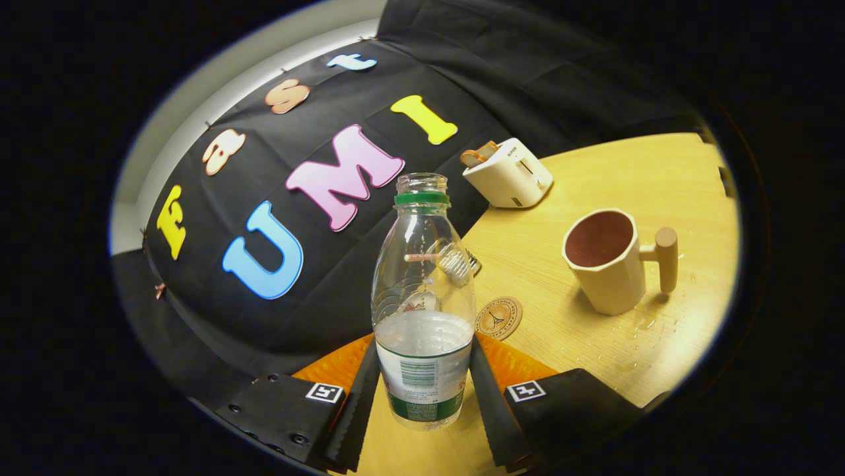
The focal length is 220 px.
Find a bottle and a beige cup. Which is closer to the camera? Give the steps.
Bottle: at (424, 291), depth ≈ 10.4 cm
Beige cup: at (605, 255), depth ≈ 18.5 cm
Compare the depths: 10.4 < 18.5
Closer to the camera: bottle
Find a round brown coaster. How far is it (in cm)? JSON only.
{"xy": [500, 316], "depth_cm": 31.8}
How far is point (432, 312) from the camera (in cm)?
10.3
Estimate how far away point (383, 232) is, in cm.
67.4
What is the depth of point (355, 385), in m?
0.076
